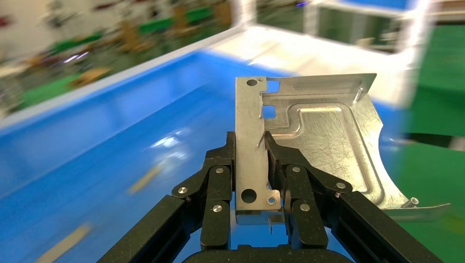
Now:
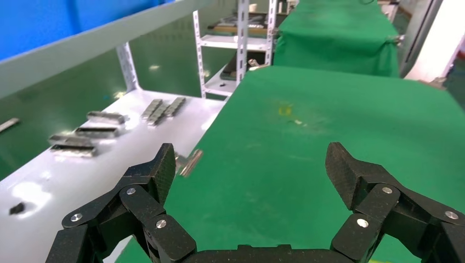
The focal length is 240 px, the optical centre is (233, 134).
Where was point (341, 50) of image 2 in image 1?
out of view
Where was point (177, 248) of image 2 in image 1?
on the gripper
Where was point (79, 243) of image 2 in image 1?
on the gripper
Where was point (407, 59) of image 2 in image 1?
out of view
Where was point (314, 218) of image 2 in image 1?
out of view
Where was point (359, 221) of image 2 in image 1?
on the gripper
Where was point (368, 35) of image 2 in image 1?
out of view
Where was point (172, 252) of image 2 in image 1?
on the gripper
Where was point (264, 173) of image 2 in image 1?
out of view
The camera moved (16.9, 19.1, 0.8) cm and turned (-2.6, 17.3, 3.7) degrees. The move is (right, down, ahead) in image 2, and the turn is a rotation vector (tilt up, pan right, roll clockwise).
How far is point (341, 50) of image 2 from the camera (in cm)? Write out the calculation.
Match in image 1: out of view, so can't triangulate
Depth ≈ 113.1 cm
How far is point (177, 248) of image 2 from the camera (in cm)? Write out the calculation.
Match in image 1: it moves with the camera, so can't triangulate
Depth ≈ 7.7 cm
